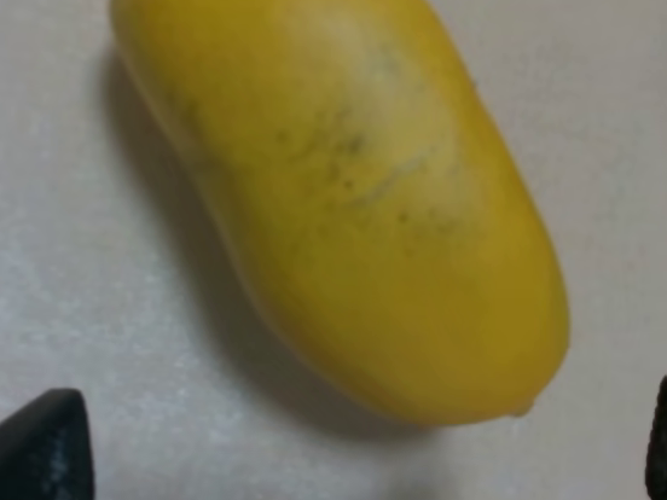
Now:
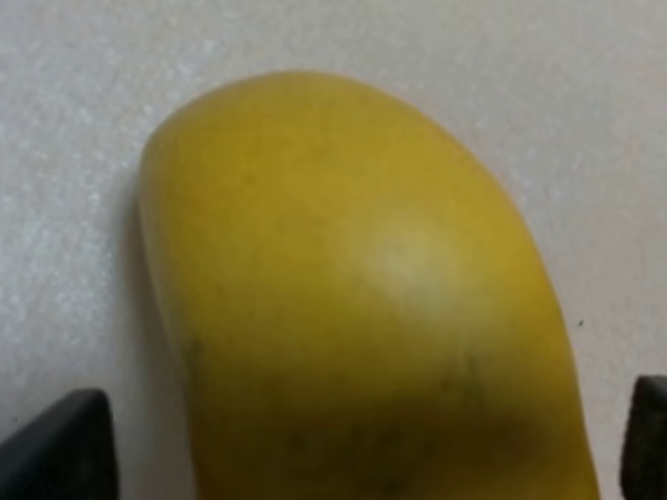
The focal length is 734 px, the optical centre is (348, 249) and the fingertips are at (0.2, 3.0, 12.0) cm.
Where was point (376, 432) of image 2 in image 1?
[333, 111]
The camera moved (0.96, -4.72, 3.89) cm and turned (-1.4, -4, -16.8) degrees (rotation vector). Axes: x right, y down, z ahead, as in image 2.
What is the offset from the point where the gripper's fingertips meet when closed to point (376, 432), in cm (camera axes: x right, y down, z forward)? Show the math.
Same point in image 1: (333, 111)
Lens distortion: small
Corrected for the turn = (333, 111) rotated by (1.4, 4, 16.8) degrees = (427, 101)
Shift in y = 101 - 432 = -331 px
Pixels from centre = 101 - 249 = -148 px
Depth = (focal length * move down - pixels from centre * move ahead) / shift = (734 * (-4.72) - (-148) * 3.89) / (-331) = (-3464.48 - (-575.72)) / (-331) = -2888.76 / (-331) = 8.7 cm
Right of the camera = (x - centre x) * depth / focal length = (376 - 348) * 8.7 / 734 = 0.3 cm
Down from the camera = (y - centre y) * depth / focal length = (432 - 249) * 8.7 / 734 = 2.2 cm
From the fingertips = (right, down, depth) - fingertips = (0.3, 2.2, 8.7) - (0.2, 3.0, 12.0) = (0.1, -0.8, -3.3) cm
Between the fingers? no
